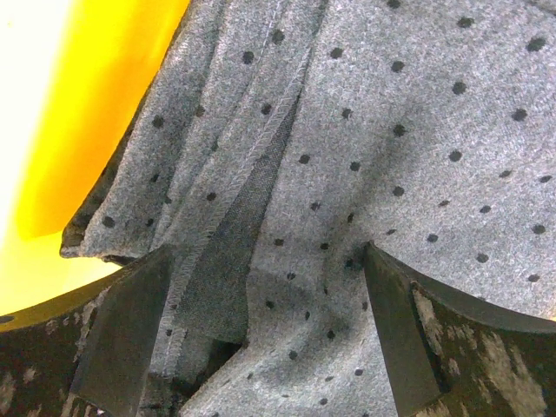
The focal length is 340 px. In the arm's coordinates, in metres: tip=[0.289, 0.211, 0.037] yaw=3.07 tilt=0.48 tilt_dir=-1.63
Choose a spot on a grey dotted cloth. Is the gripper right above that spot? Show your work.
Grey dotted cloth: at (391, 130)
Going straight down, the gripper lands at: (266, 255)
Gap right in the image ≈ 0.048 m
Gap up in the image ≈ 0.055 m
Image right, in the arm's axes = (cos(yaw), sin(yaw)) = (cos(3.07), sin(3.07)) = (-0.997, 0.072)
Image up, in the arm's axes = (-sin(yaw), cos(yaw)) = (-0.072, -0.997)
Move = gap right · image right + gap up · image up = 0.048 · (-0.997, 0.072) + 0.055 · (-0.072, -0.997) = (-0.052, -0.051) m
Goal = tip + move = (0.289, 0.211) + (-0.052, -0.051) = (0.237, 0.160) m
Distance to move = √((-0.052)² + (-0.051)²) = 0.073 m
Lined up (within 0.02 m)? 0.073 ≥ 0.02, so no
